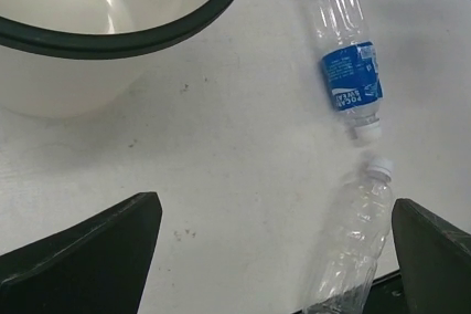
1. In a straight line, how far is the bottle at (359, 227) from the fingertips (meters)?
Around 0.40 metres.
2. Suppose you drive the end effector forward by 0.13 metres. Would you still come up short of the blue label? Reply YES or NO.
YES.
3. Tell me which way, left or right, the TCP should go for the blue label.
Right.
